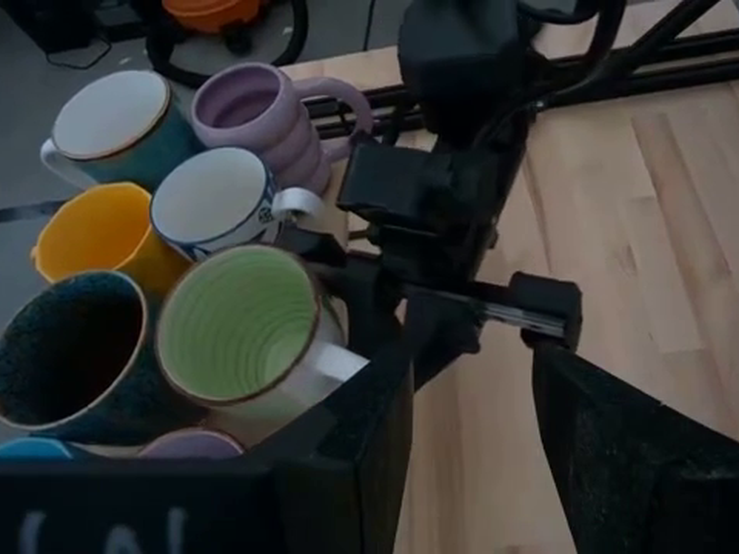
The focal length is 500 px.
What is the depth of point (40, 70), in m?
2.490
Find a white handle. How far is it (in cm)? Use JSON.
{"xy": [60, 166], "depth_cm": 39.5}
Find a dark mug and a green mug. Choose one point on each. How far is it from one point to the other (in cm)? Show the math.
Dark mug: pixel (74, 387), depth ~ 32.4 cm
Green mug: pixel (256, 360), depth ~ 27.3 cm
Offset in the image plane ~ 14.1 cm
Depth offset = 32.4 - 27.3 = 5.1 cm
Straight-line distance = sqrt(offset in the image plane**2 + depth offset**2) = sqrt(14.1**2 + 5.1**2) = 15.0 cm
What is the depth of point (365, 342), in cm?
27.0
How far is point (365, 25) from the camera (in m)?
2.337
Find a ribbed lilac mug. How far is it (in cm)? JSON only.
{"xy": [259, 93], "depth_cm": 40.0}
